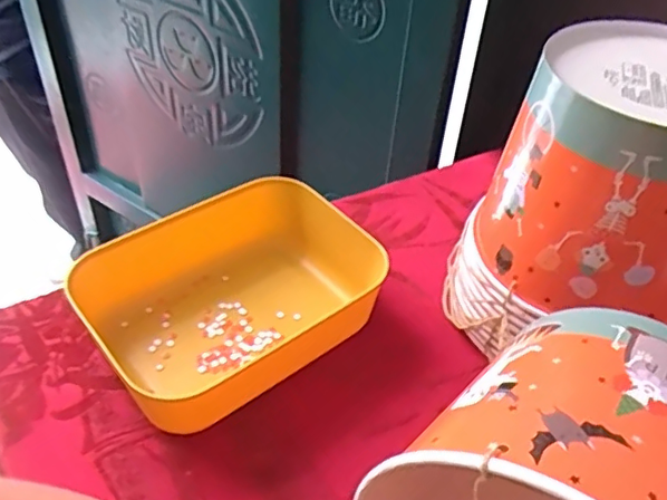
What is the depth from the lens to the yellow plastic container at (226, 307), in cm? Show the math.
Opposite edges: (129, 394), (372, 236)
Physical span parallel to the image plane ~ 20.3 cm
Span in the image = sqrt((372 - 129)**2 + (394 - 236)**2) = 290 px
Focal length ~ 630 px
Distance = focal length * physical span / span in the image = 630 * 20.3 / 290 = 44.1 cm
